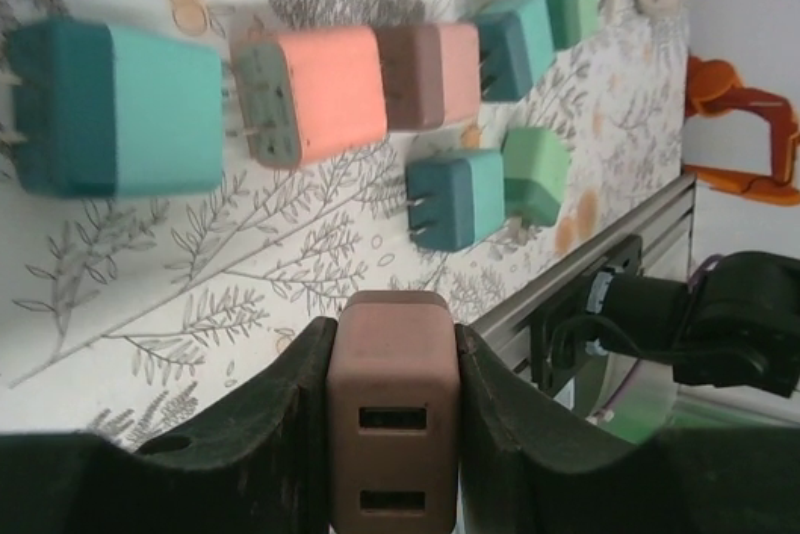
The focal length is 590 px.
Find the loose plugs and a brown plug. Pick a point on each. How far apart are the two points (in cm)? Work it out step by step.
Loose plugs: at (322, 94), depth: about 18.7 cm
Brown plug: at (392, 439), depth: about 11.3 cm
Difference in the image plane: about 8.9 cm
Depth difference = 18.7 - 11.3 = 7.4 cm
Distance = sqrt(difference in the image plane^2 + depth difference^2) = sqrt(8.9^2 + 7.4^2) = 11.6 cm
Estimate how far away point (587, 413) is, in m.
0.501
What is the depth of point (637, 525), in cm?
4.4
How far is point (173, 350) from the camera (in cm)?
18.9
